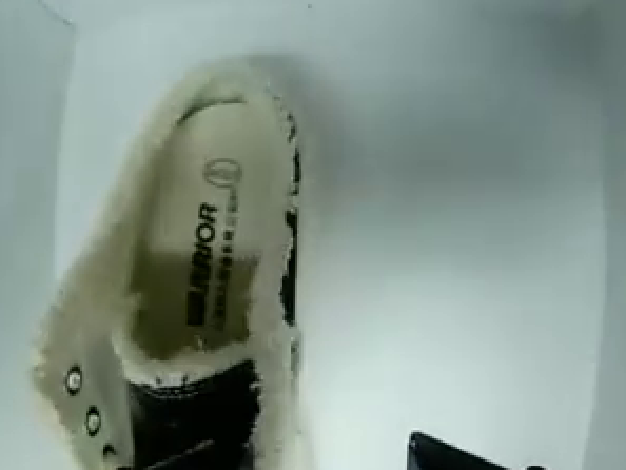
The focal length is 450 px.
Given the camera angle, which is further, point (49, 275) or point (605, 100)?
point (49, 275)

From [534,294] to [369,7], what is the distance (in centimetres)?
16.2

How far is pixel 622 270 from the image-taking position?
0.174 metres

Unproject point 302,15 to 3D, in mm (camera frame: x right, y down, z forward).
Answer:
(-6, -109, 203)

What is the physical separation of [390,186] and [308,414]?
0.112m

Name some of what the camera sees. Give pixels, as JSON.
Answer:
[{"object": "shoe", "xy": [201, 270]}]

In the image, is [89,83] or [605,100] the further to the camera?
[89,83]

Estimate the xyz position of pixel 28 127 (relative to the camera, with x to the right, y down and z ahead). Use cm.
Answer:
(-14.3, -5.8, 18.8)

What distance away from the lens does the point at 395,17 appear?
7.93 inches

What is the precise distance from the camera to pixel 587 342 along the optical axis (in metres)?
0.192

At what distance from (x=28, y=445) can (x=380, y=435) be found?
7.05 inches

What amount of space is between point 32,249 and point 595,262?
0.930 feet

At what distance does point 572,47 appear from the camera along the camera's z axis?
0.197m

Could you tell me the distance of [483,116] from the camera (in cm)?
19.8

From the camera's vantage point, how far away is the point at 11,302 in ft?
0.578

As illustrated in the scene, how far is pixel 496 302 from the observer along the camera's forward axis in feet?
0.639

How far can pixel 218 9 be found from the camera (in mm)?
204
